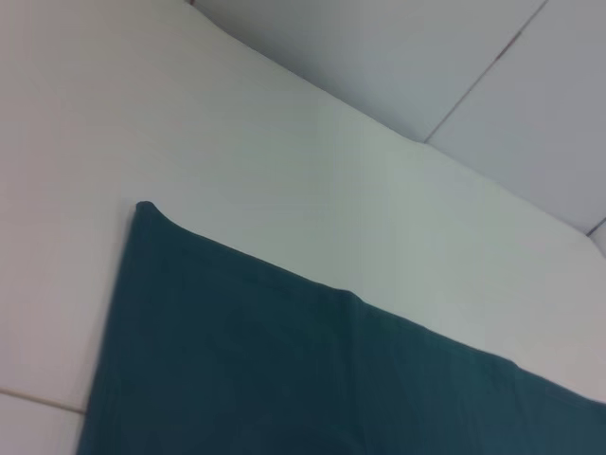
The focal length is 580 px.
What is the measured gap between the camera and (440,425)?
16.85 inches

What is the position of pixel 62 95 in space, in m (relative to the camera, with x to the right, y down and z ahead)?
(-0.182, -0.106, 0.454)

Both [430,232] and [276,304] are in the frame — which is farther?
[430,232]

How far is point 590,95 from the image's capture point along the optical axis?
848 mm

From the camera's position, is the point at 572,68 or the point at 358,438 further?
the point at 572,68

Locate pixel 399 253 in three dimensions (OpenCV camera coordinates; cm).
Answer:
(10.3, 2.2, 58.3)

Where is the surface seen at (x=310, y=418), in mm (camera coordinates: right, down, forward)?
(8, 116, 361)

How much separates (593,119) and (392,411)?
67.0 cm

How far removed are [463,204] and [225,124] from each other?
37.3 centimetres

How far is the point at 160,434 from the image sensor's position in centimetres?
29.6

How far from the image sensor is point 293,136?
637 millimetres

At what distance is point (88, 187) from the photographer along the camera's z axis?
0.398m

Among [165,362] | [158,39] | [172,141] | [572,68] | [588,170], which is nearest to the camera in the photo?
[165,362]

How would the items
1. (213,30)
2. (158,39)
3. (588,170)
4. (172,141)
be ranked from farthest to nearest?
(588,170) > (213,30) > (158,39) > (172,141)

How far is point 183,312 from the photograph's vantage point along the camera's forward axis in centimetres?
36.2

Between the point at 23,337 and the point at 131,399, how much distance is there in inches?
2.45

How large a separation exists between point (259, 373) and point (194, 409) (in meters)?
0.056

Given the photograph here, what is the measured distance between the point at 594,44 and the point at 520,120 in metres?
0.137

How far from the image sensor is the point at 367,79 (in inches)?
31.32

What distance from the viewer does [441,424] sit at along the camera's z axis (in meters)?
0.429

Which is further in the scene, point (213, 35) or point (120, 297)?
point (213, 35)

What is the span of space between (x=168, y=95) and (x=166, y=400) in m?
0.325

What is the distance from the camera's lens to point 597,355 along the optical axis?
681 mm
